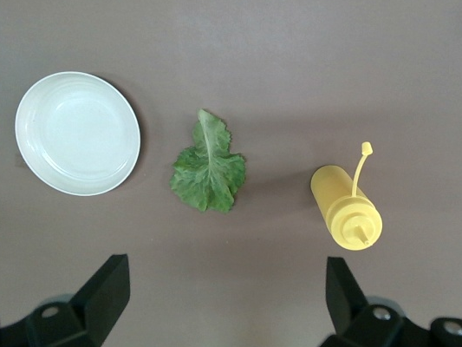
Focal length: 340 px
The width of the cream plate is 19.7 cm.
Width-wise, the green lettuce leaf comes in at 11.3 cm.
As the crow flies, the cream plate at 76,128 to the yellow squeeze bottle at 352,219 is 44.6 cm.
